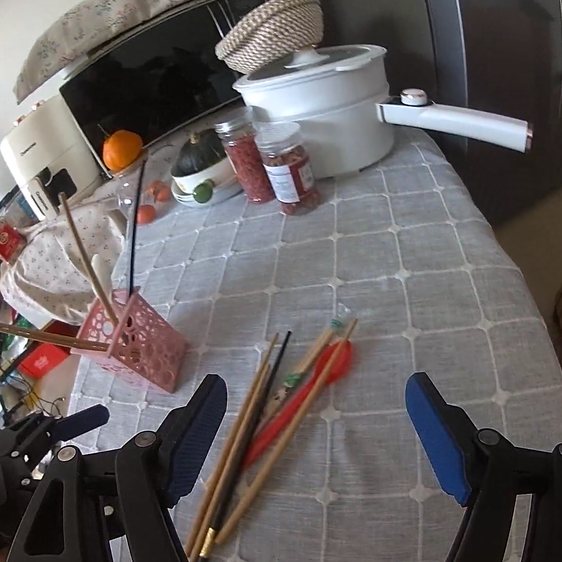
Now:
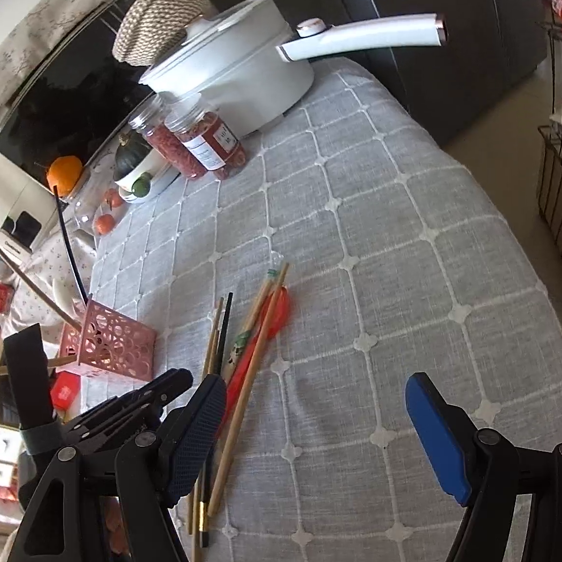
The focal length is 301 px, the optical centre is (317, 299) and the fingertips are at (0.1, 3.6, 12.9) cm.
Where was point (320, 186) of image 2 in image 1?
[392, 253]
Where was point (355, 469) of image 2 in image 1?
[390, 518]
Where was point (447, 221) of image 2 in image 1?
[501, 316]
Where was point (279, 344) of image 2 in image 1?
[333, 393]
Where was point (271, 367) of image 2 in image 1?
[321, 413]
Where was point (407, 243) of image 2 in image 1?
[466, 328]
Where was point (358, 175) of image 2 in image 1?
[428, 253]
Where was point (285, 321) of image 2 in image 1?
[342, 373]
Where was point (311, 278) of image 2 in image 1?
[374, 339]
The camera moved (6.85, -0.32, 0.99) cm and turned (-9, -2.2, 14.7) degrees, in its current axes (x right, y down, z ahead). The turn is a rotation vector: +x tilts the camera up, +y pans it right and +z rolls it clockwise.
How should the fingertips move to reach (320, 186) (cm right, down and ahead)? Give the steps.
In image 1: (392, 253)
Lens distortion: small
Corrected for the turn = (392, 253) rotated by (9, 2.2, -14.7) degrees = (387, 182)
Shift in x = 387 − 320 = 67 px
Pixels from centre = 387 − 317 = 70 px
Depth = (focal length × move right − pixels from centre × move ahead) ÷ shift = (301 × 6.85 − 70 × 0.99) ÷ 67 = (2061.85 − 69.3) ÷ 67 = 1992.55 ÷ 67 = 29.7 cm
Right of the camera ≈ 0.3 cm
Down from the camera ≈ -11.8 cm
From the fingertips = (right, down, depth) − fingertips = (0.3, -11.8, 29.7) − (0.1, 3.6, 12.9) = (0.2, -15.4, 16.8) cm
Would the fingertips close on that exact spot? no
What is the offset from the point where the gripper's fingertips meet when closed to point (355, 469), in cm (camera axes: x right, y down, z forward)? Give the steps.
In image 1: (390, 518)
Lens distortion: too large to triangulate
Depth ≈ 18.0 cm
Right of the camera ≈ 2.6 cm
Down from the camera ≈ 11.5 cm
From the fingertips = (right, down, depth) − fingertips = (2.6, 11.5, 18.0) − (0.1, 3.6, 12.9) = (2.5, 7.9, 5.1) cm
Would the fingertips close on that exact spot? no
